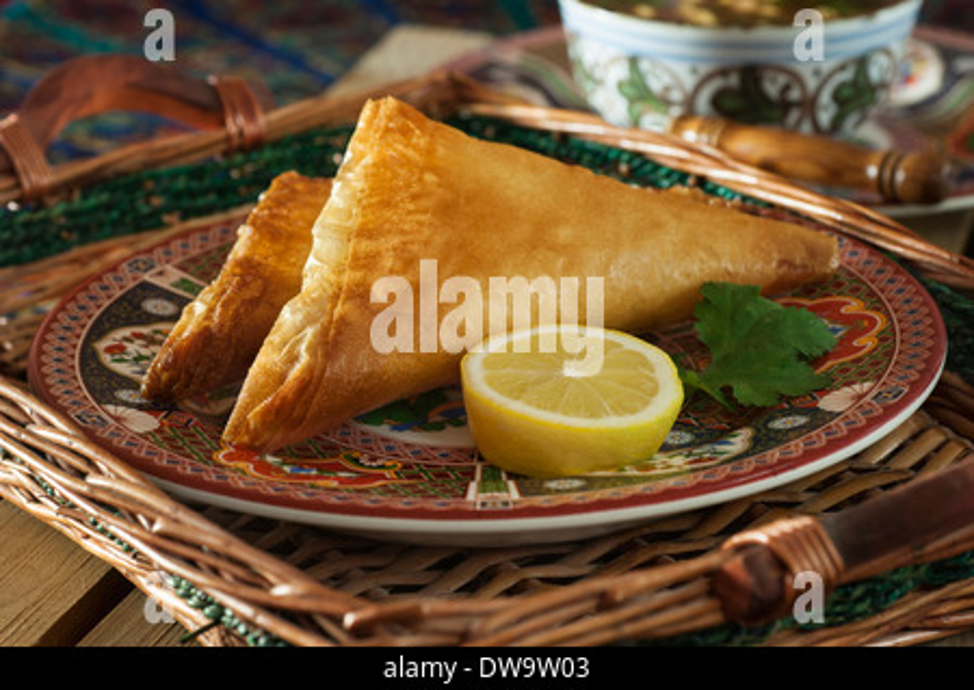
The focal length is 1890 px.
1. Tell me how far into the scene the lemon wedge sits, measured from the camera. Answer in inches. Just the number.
20.0
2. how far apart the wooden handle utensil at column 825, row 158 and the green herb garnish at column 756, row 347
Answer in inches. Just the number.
5.4
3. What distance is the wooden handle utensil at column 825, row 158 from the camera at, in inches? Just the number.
25.9
